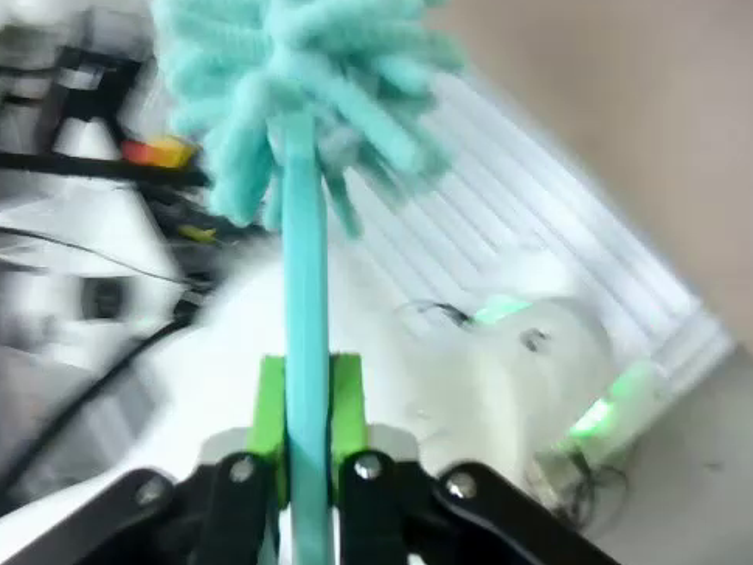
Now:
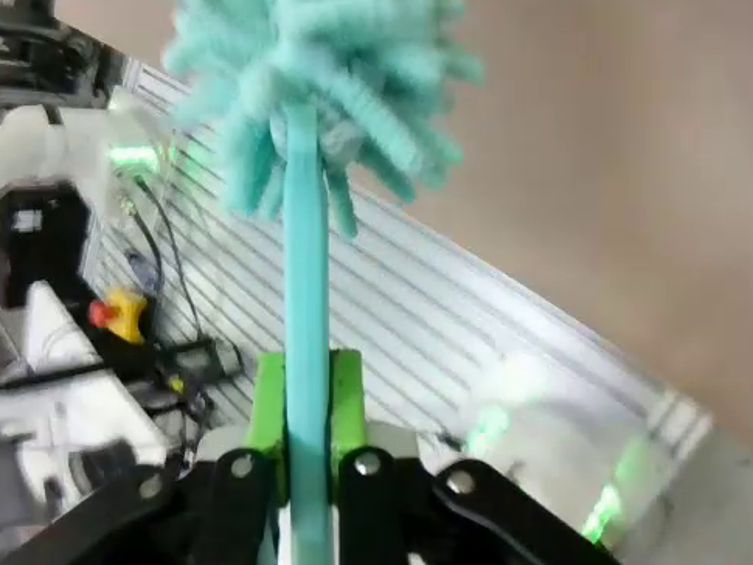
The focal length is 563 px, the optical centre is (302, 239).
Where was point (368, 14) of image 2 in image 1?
moved
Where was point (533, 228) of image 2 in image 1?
[582, 104]
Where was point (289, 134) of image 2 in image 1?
moved
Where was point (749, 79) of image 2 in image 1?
out of view
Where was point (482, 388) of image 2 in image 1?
[499, 275]
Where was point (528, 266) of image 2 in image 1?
[572, 136]
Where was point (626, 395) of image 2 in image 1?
[635, 309]
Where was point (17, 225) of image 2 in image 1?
[73, 84]
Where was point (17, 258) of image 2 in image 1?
[64, 115]
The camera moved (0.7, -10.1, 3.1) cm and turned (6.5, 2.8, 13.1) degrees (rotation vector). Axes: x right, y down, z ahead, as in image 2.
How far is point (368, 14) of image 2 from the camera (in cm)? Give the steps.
Same point in image 1: it moved, so can't triangulate
Estimated depth ≈ 11.4 cm
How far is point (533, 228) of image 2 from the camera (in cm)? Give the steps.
Same point in image 1: (582, 104)
Lens distortion: too large to triangulate
Estimated depth ≈ 40.2 cm
